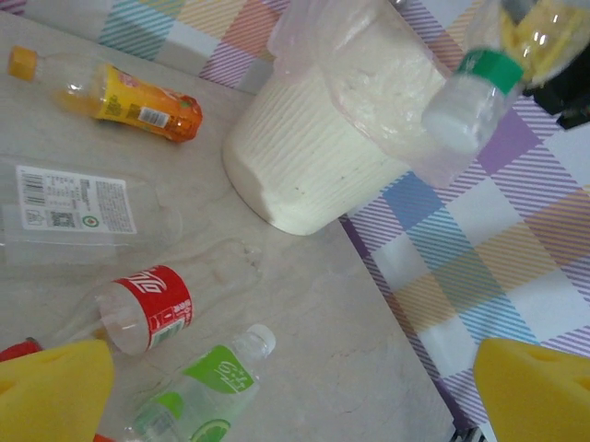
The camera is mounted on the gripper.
- If a background remover erased everything farther away than the nearer of the green-label bottle near (x=207, y=391) and the orange bottle near (x=138, y=106), would the green-label bottle near (x=207, y=391) survive?
- yes
- If fog creeps into the image from the top edge, which of the green-label bottle near (x=207, y=391) or the orange bottle near (x=138, y=106) is swallowed first?
- the orange bottle
- To slide the red-label bottle near (x=146, y=307) away from the centre of the photo, which side of it should I push, right or left?
- right
- If the camera panned left, would the orange bottle near (x=138, y=106)'s distance from the centre of the view grow?
- no
- If the camera focused exactly on the orange bottle near (x=138, y=106), would the green-label bottle near (x=207, y=391) be blurred because it lies behind the focus or in front of the focus?
- in front of the focus
